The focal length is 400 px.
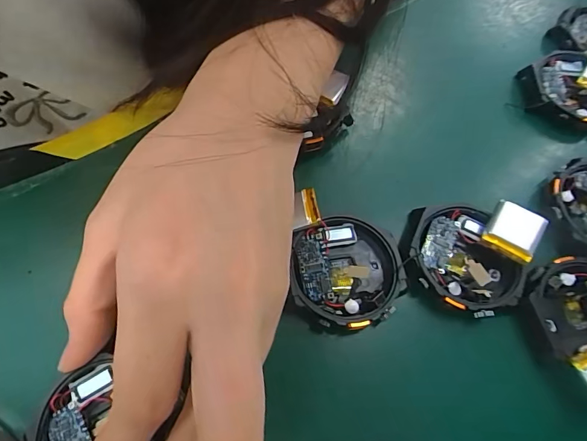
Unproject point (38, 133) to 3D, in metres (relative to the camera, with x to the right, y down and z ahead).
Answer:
(-0.152, -0.052, 0.224)

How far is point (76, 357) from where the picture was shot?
0.136 m

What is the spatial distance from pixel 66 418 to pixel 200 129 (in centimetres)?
11.3

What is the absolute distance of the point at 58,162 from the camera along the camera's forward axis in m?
0.184

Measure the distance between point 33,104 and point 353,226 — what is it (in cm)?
18.8

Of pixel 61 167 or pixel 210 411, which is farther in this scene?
pixel 61 167

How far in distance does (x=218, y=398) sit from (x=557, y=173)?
7.84 inches

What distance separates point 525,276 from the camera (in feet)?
0.584

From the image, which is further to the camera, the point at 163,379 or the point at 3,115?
the point at 3,115

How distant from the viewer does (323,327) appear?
0.165 m

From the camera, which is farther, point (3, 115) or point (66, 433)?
point (3, 115)

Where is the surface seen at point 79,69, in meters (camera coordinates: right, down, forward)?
(-0.099, -0.070, 0.176)

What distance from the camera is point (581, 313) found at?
0.184 metres

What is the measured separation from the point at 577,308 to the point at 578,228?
0.037m

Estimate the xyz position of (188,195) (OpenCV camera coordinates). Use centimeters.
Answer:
(-3.1, -0.7, 11.4)

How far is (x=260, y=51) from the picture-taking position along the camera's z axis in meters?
0.156

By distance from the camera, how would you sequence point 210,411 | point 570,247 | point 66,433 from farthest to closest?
point 570,247 > point 66,433 > point 210,411

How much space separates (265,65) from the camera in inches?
6.05

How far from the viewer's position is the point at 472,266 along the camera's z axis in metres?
0.172

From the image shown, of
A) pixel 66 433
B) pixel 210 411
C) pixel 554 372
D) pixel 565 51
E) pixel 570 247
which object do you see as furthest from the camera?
pixel 565 51

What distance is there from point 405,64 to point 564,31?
0.367 feet

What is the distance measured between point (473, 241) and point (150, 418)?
0.152 m

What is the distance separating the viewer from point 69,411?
136mm
